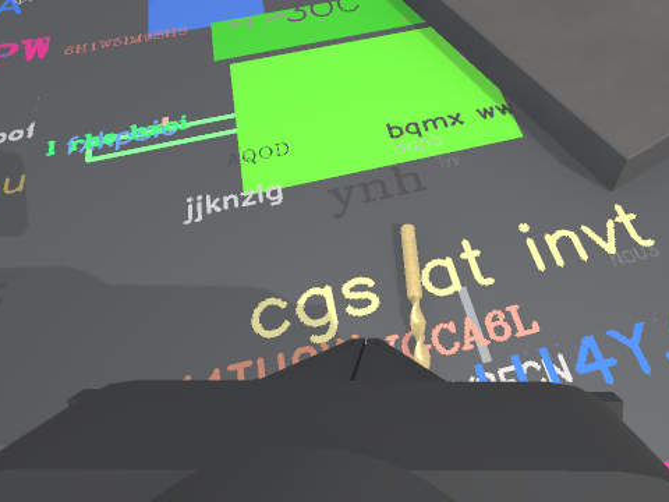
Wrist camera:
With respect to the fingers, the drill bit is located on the right.
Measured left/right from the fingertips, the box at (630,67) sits 11 centimetres right.
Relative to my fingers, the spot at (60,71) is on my left.
